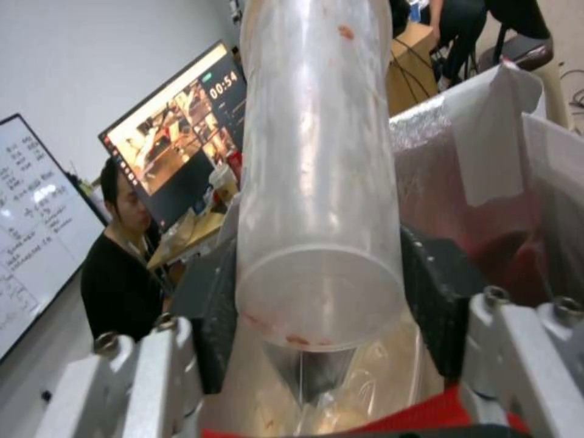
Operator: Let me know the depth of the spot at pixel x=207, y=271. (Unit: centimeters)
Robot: roughly 11 cm
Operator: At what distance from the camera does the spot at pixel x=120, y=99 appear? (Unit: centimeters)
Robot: roughly 298 cm
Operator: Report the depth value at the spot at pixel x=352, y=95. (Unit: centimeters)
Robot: roughly 12 cm
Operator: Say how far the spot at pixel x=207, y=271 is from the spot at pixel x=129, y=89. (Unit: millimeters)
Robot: roughly 3609 mm
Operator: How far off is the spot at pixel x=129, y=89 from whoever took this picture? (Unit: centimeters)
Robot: roughly 312 cm
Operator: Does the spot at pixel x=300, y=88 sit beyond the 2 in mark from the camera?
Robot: yes
